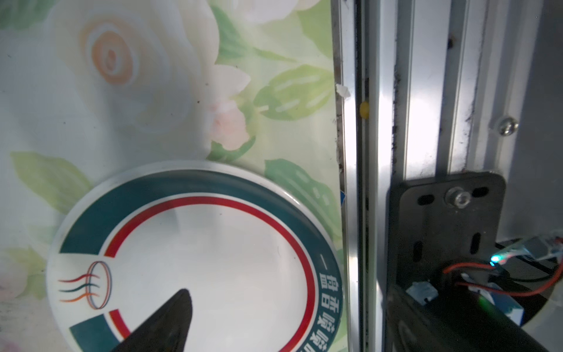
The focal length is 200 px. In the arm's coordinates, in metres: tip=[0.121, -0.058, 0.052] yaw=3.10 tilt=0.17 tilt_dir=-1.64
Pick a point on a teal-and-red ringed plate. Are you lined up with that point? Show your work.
Teal-and-red ringed plate: pixel (198, 259)
Spot straight below the gripper: (283, 240)
Error right in the picture ≈ -0.060 m
Error up in the picture ≈ -0.011 m
Picture right, in the arm's axes = (cos(yaw), sin(yaw)) = (cos(3.10), sin(3.10)) = (-0.999, 0.042)
Picture up, in the arm's axes = (-sin(yaw), cos(yaw)) = (-0.042, -0.999)
Move = error right * picture right + error up * picture up = -0.060 * (-0.999, 0.042) + (-0.011) * (-0.042, -0.999) = (0.060, 0.008) m
Target = tip + move = (0.121, -0.058) + (0.060, 0.008) = (0.181, -0.050) m
Length of the move = sqrt(0.060^2 + 0.008^2) = 0.061 m
Lined up (within 0.02 m)? 0.061 >= 0.02, so no
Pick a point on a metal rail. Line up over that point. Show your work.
Metal rail: pixel (380, 122)
Spot straight below the gripper: (283, 240)
Error right in the picture ≈ 0.059 m
Error up in the picture ≈ 0.075 m
Picture right, in the arm's axes = (cos(yaw), sin(yaw)) = (cos(3.10), sin(3.10)) = (-0.999, 0.042)
Picture up, in the arm's axes = (-sin(yaw), cos(yaw)) = (-0.042, -0.999)
Move = error right * picture right + error up * picture up = 0.059 * (-0.999, 0.042) + 0.075 * (-0.042, -0.999) = (-0.062, -0.072) m
Target = tip + move = (0.121, -0.058) + (-0.062, -0.072) = (0.059, -0.130) m
Length of the move = sqrt((-0.062)^2 + (-0.072)^2) = 0.095 m
Lined up before the move (within 0.02 m)? 0.095 >= 0.02, so no
